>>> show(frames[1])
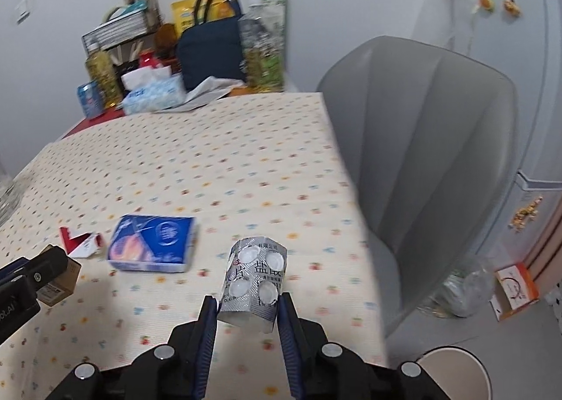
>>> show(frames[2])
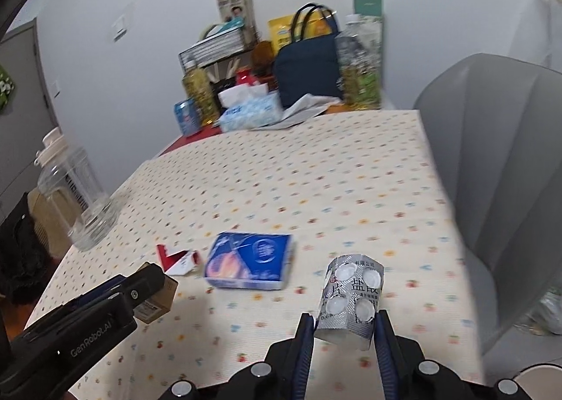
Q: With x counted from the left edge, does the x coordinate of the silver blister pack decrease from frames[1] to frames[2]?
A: No.
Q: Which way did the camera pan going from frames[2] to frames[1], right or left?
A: Right.
